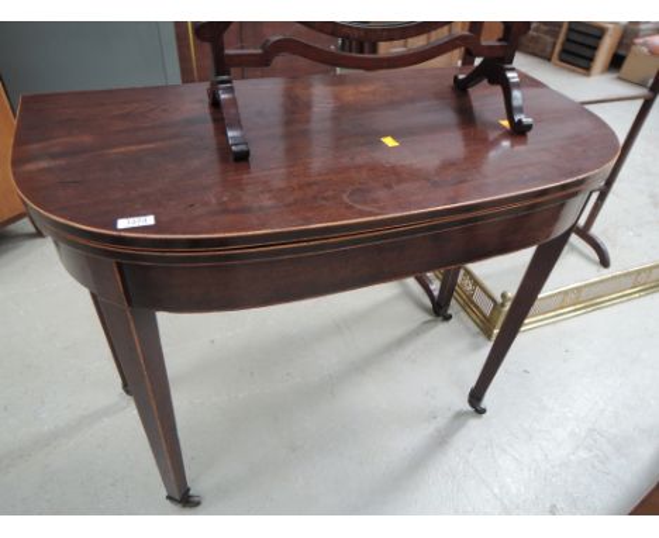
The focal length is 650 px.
Estimate depth: the table apron. A rough figure will do.
Answer:
Approx. 1099 mm.
Estimate depth: the d-shaped fold-over table top at [296, 200]. A rough figure will do.
Answer:
Approx. 1087 mm.
What is the real-world size of the table apron at its longest? A rough figure will do.
Answer:
Approx. 855 mm.
Quick check: width of the d-shaped fold-over table top at [296, 200]? A rough figure will do.
Answer:
Approx. 1022 mm.
